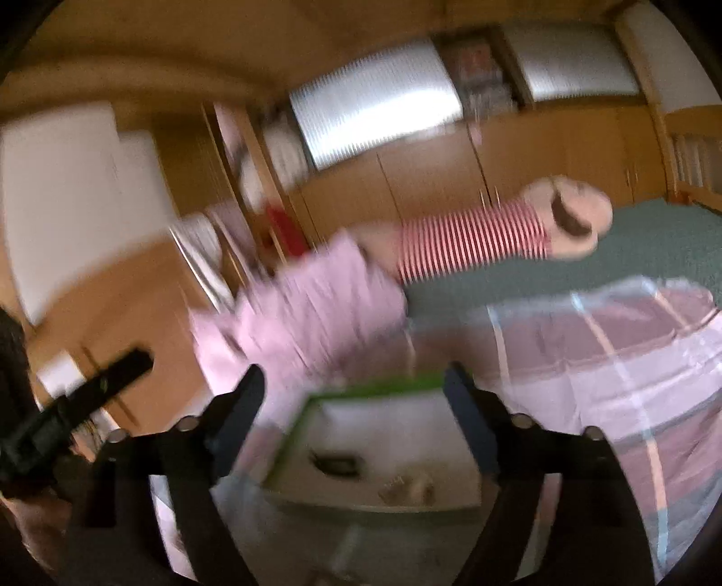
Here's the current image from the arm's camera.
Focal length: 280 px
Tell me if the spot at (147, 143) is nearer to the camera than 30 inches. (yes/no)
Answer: no
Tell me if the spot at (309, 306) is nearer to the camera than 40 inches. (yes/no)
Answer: yes
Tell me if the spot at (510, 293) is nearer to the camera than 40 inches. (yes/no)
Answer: yes
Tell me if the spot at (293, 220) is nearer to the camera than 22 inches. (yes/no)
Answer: no
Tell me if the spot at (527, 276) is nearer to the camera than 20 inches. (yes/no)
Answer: no
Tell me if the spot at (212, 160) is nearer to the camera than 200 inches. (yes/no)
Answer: yes
